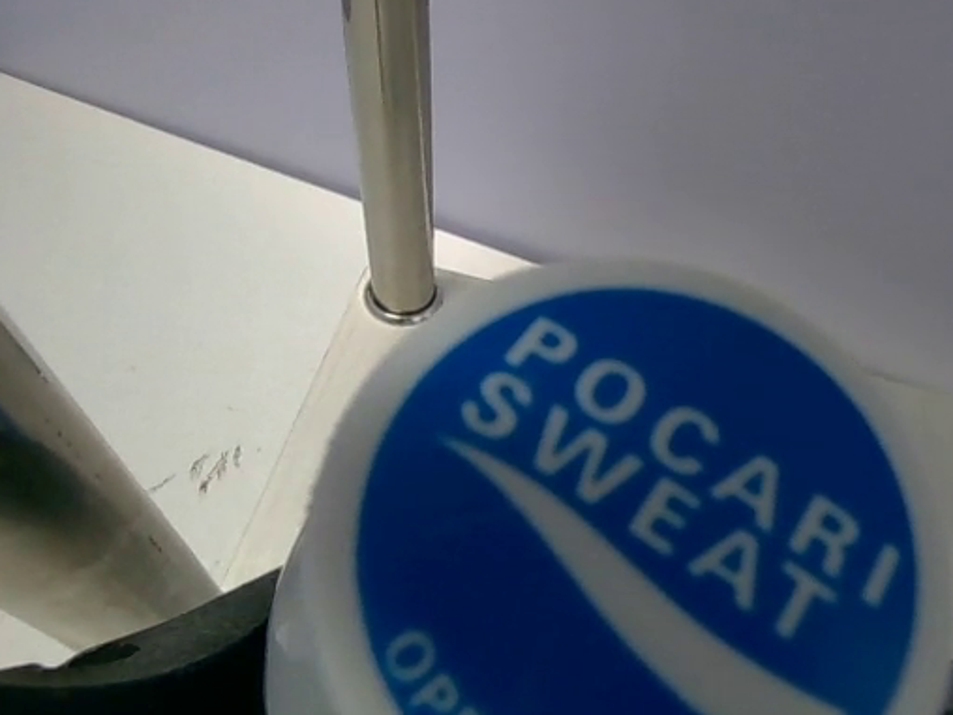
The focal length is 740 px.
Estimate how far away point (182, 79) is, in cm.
37.2
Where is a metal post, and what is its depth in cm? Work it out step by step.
Position in the image: (393, 152)
Opposite edges: (357, 156), (430, 152)
Size in the image = √((430 − 357)² + (156 − 152)²) = 73 px
True size ≈ 2.2 cm
Distance from the camera = focal length × true size ÷ size in the image = 740 × 2.2 ÷ 73 = 22.3 cm
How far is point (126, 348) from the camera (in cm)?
33.7
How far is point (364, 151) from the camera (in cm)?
22.3
